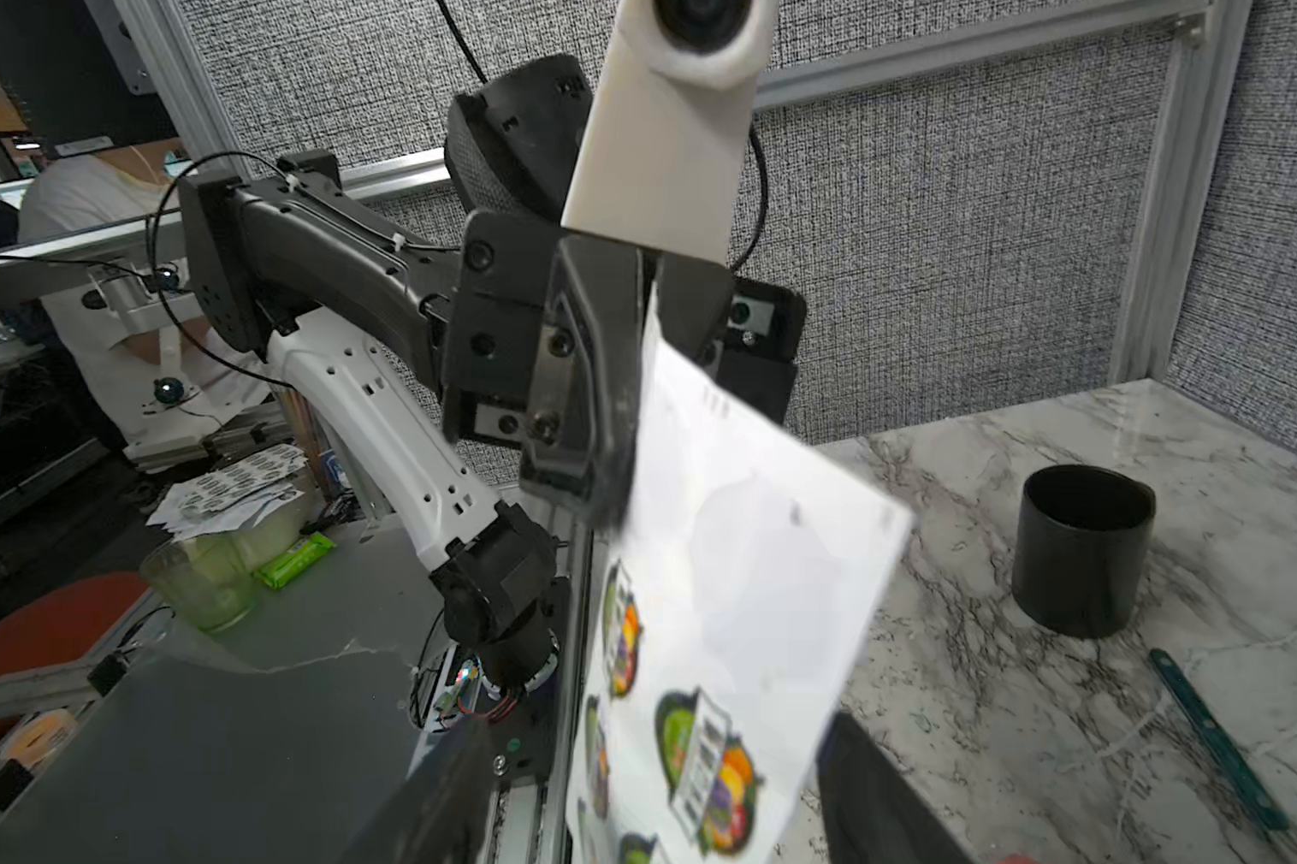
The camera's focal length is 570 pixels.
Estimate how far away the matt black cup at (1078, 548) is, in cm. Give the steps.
Real size ≈ 12.7 cm
Opposite edges: (1062, 633), (1095, 467)
Apparent size = √((1095 − 1062)² + (633 − 467)²) = 169 px
Depth = focal length × real size ÷ apparent size = 570 × 12.7 ÷ 169 = 42.8 cm
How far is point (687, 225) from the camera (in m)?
0.148
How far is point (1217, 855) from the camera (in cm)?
32.4
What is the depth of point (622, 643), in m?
0.089
